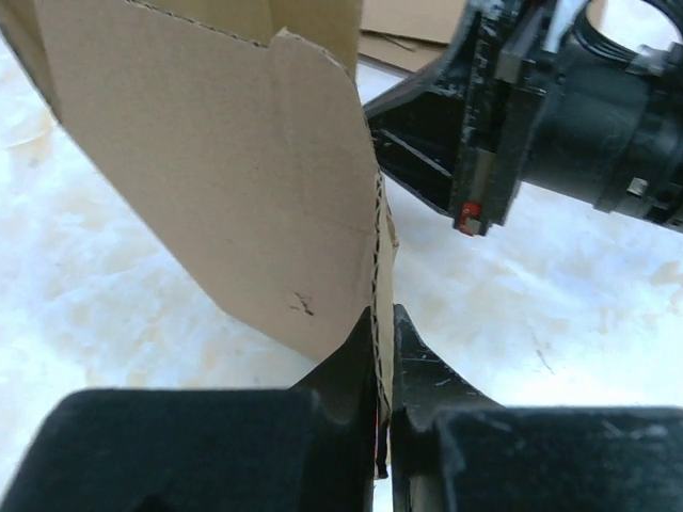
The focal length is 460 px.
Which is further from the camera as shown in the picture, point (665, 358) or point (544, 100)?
point (665, 358)

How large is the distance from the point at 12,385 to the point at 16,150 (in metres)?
0.155

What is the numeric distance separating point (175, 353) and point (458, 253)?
0.184 metres

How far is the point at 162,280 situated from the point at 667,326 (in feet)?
1.059

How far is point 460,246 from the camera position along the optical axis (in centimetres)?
30.0

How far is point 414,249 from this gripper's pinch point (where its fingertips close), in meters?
0.157

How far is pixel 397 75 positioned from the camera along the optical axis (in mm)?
350

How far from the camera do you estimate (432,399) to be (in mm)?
76

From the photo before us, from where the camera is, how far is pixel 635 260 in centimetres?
29.6

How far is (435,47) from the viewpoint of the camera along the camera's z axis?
0.352 metres

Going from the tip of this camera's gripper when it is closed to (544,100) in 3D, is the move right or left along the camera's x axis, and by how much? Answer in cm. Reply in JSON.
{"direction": "right", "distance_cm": 5.4}

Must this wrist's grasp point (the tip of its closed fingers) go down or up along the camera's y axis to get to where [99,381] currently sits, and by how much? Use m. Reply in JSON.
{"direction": "down", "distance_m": 0.051}

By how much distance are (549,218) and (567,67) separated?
16.9cm

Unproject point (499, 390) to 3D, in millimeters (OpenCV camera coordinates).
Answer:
(95, 81, 267)

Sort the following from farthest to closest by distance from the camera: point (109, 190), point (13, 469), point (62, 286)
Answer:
point (109, 190)
point (62, 286)
point (13, 469)

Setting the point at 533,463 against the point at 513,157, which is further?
the point at 513,157

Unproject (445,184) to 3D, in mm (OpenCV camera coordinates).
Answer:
(50, -34, 217)

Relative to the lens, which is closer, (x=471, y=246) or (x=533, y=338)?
(x=533, y=338)

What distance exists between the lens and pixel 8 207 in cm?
31.0

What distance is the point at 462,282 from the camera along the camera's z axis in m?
0.292

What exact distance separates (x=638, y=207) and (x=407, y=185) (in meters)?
0.104

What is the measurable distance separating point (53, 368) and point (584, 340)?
0.315 metres

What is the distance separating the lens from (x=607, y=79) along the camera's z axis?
0.153 m

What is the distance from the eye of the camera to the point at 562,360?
0.897 feet

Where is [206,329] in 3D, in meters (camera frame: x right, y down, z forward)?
(-0.079, 0.043, 0.282)

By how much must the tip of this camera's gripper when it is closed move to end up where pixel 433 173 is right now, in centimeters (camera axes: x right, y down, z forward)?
(3.0, -5.9, 7.1)

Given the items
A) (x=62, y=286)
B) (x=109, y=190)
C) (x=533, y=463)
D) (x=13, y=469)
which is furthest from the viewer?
(x=109, y=190)
